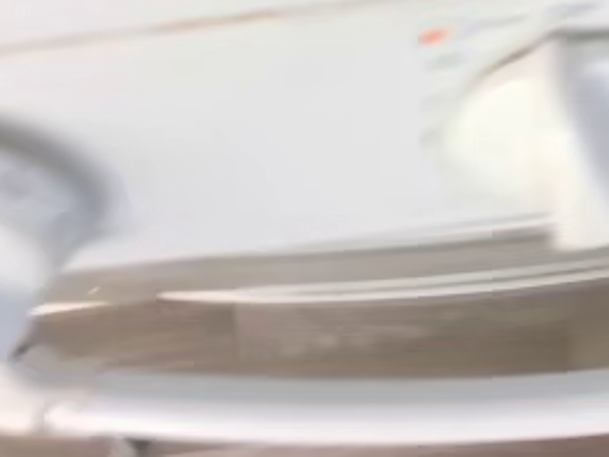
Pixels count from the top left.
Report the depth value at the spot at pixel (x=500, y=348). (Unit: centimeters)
~111 cm

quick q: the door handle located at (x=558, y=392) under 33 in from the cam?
Yes

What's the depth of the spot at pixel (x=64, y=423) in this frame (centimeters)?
~38 cm

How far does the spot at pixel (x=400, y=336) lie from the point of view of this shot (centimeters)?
~112 cm

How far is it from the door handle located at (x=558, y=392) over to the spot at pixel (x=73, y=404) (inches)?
~5 in

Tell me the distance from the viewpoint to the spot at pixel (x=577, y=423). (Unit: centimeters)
~35 cm

